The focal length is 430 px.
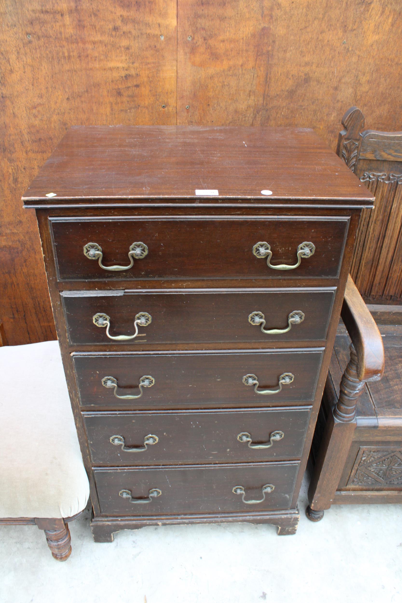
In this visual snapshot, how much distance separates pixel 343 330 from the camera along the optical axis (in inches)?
69.6

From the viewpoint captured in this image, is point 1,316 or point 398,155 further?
point 1,316

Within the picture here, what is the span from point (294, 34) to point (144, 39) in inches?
19.5

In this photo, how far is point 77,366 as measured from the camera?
3.82 feet

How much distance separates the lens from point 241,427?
4.38ft

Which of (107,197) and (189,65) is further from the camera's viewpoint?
(189,65)

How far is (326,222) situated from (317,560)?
4.14 feet

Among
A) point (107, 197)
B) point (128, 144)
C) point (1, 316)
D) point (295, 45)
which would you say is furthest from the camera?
point (1, 316)

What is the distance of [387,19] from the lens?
1.40 meters

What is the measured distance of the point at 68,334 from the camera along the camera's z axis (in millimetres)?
1108

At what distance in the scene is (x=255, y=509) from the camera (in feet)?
5.08

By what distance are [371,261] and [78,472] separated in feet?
4.33

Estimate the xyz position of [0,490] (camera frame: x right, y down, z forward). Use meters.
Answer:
(-0.62, 0.58, 1.32)

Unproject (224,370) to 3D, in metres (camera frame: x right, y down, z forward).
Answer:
(0.07, 0.20, 1.21)

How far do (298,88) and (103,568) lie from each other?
1.82m

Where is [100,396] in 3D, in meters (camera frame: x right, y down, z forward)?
(-0.29, 0.27, 1.23)

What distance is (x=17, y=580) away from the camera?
58.0 inches

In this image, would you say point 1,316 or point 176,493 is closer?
point 176,493

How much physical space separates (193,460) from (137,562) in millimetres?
482

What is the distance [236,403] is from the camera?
1285 mm

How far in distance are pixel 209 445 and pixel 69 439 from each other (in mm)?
466

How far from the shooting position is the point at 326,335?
1.17 m

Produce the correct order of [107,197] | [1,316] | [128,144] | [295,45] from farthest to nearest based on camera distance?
[1,316]
[295,45]
[128,144]
[107,197]
